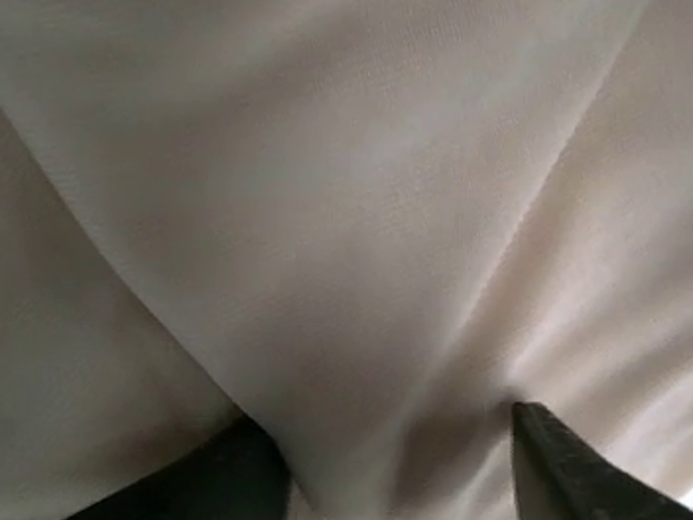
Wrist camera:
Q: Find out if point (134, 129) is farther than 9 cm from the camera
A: yep
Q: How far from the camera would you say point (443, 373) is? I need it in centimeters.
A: 14.0 cm
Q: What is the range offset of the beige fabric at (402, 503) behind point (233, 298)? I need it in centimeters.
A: 2.3 cm
